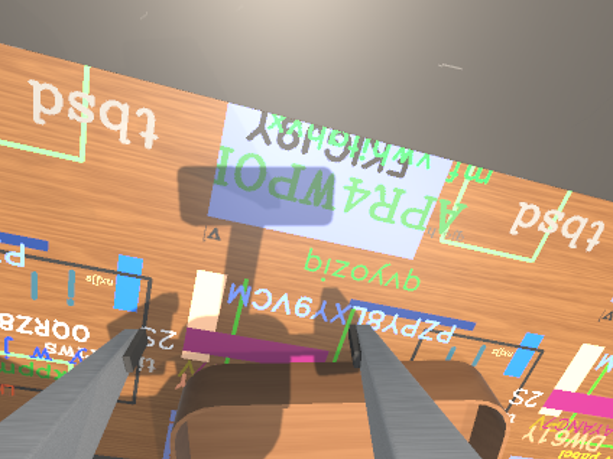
[request] Measure how far the spot at x=453, y=311 and the tray at pixel x=307, y=438 are from each other.
[A] 123 millimetres
[B] 179 millimetres
[C] 84 millimetres
[reply] A
[request] What's the camera's distance to the spot at x=194, y=7?
[A] 158 millimetres
[B] 724 millimetres
[C] 1548 millimetres
[D] 338 millimetres
[reply] A
[request] From the camera, how far is the spot at x=453, y=311?
[A] 990 millimetres
[B] 225 millimetres
[C] 473 millimetres
[D] 108 millimetres
[reply] B
[request] Distance of the spot at x=560, y=113 relative to the spot at x=194, y=7?
[A] 170 millimetres
[B] 27 millimetres
[C] 50 millimetres
[D] 92 millimetres
[reply] A
[request] What's the camera's distance to the tray at pixel x=307, y=438?
[A] 46 millimetres
[B] 81 millimetres
[C] 143 millimetres
[D] 252 millimetres
[reply] D
[request] distance from camera to the spot at x=142, y=422?
[A] 382 millimetres
[B] 241 millimetres
[C] 151 millimetres
[reply] B
[request] Which one is less deep in the scene, the spot at x=560, y=113 or the spot at x=467, y=412?
[A] the spot at x=467, y=412
[B] the spot at x=560, y=113
[reply] B
[request] Find the distance between the spot at x=460, y=192 and the camera.
[A] 197 millimetres
[B] 284 millimetres
[reply] A
